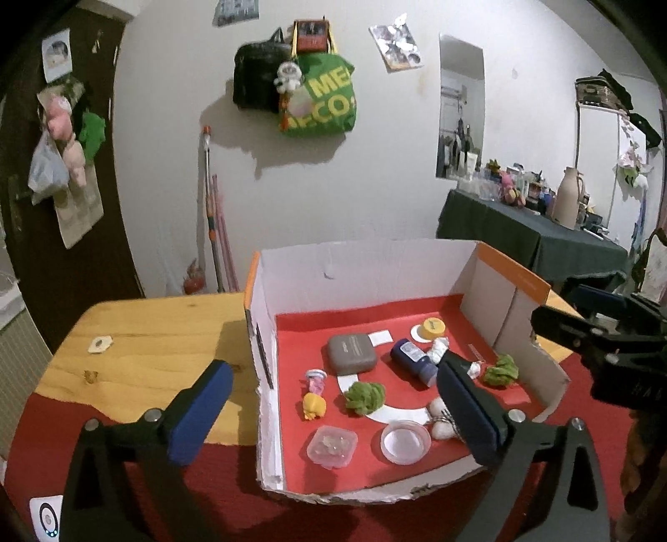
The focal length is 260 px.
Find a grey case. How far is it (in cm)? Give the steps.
Location: (351, 353)
Edges: (327, 357), (374, 350)
Span in the image = √((374 - 327)² + (357 - 350)²) = 48 px
True span ≈ 4.8 cm
Distance from the camera = focal length × true span / span in the image = 260 × 4.8 / 48 = 26.0 cm
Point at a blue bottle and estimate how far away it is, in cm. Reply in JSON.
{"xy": [413, 360], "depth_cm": 23.6}
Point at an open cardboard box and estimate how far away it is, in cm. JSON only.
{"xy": [359, 267], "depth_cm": 28.6}
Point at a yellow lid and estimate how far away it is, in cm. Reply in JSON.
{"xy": [432, 326], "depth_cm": 29.3}
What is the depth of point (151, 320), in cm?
32.1
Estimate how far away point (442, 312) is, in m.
0.329
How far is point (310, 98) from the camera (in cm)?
77.8
